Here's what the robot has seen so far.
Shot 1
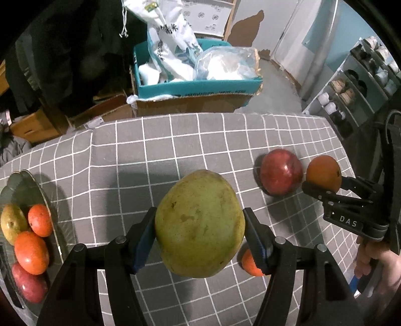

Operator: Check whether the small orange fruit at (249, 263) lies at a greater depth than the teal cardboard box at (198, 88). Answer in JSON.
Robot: {"result": false}
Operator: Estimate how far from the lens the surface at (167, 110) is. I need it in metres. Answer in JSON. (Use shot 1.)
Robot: {"result_m": 0.371}
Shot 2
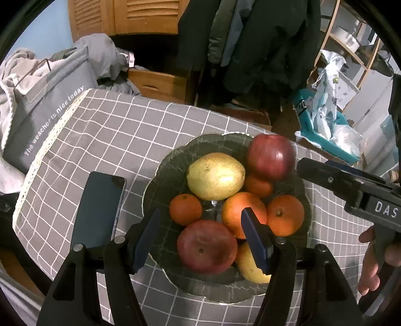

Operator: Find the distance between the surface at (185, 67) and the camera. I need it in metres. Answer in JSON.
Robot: {"result_m": 0.437}
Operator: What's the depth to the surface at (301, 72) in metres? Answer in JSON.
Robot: {"result_m": 0.358}
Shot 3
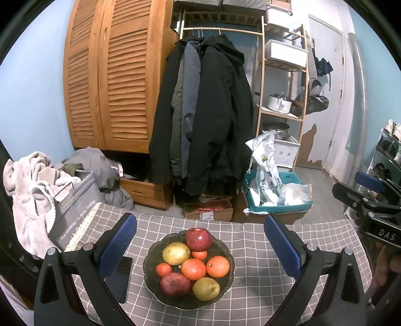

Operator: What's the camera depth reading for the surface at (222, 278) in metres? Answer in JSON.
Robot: {"result_m": 0.323}
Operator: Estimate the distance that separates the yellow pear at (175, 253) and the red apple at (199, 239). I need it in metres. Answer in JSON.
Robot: {"result_m": 0.074}
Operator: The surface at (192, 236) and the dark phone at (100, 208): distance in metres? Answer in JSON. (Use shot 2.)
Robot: {"result_m": 0.149}
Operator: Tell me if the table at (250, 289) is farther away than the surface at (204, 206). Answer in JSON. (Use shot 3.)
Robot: {"result": false}
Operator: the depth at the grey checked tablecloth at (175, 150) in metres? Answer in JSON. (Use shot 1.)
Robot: {"result_m": 0.215}
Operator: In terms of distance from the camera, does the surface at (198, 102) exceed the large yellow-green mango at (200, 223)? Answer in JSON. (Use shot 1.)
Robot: {"result": true}
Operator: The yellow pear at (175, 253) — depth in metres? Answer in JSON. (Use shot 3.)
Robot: {"result_m": 0.361}
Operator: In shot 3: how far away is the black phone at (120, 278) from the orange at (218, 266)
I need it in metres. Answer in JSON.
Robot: {"result_m": 0.277}
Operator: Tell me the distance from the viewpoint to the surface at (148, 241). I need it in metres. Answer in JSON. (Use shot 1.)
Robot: {"result_m": 0.083}
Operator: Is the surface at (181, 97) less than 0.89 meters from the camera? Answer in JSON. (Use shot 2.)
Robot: {"result": true}
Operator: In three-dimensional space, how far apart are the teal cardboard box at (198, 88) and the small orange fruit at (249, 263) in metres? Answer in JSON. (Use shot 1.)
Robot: {"result_m": 0.363}
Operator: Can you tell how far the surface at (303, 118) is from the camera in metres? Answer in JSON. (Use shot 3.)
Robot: {"result_m": 0.725}
